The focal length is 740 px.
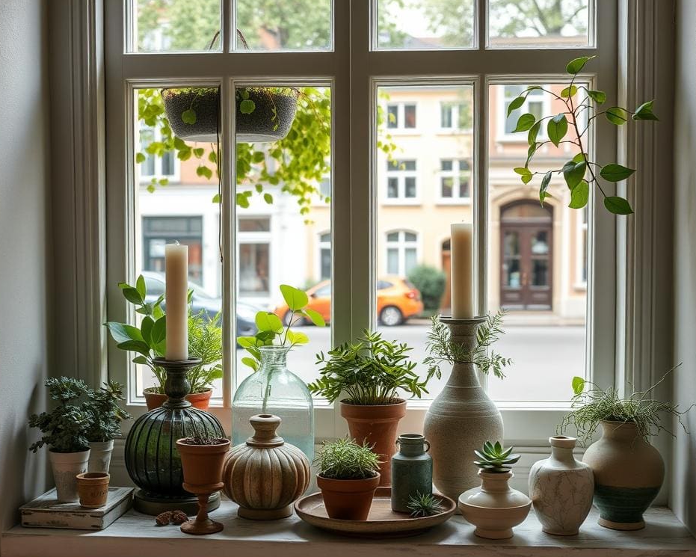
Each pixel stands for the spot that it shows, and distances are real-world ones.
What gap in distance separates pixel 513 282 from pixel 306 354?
2.13 feet

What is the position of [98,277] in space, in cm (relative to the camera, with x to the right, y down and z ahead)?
(-63, 0, 188)

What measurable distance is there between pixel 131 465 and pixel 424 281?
33.6 inches

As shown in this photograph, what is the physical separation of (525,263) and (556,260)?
4.6 inches

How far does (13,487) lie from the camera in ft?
5.32

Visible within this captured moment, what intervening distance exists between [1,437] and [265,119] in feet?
3.18

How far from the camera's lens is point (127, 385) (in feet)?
6.38

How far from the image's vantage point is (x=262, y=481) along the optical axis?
1583mm

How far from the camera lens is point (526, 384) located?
1.92 meters

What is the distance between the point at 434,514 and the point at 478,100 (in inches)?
39.3

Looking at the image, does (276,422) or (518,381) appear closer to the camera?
(276,422)

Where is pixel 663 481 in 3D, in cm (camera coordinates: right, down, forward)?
(72, 46, 169)

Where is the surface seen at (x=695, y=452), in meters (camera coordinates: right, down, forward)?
(0.74, 0.37, 1.58)

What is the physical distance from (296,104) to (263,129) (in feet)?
0.36

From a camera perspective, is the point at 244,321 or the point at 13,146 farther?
the point at 244,321

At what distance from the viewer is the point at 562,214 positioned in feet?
7.17

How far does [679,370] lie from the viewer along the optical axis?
1695 mm

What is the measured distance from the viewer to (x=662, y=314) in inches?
69.0

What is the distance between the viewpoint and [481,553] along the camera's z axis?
1497 mm

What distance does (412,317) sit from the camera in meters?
1.91

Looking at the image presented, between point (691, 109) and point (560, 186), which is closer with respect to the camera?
point (691, 109)
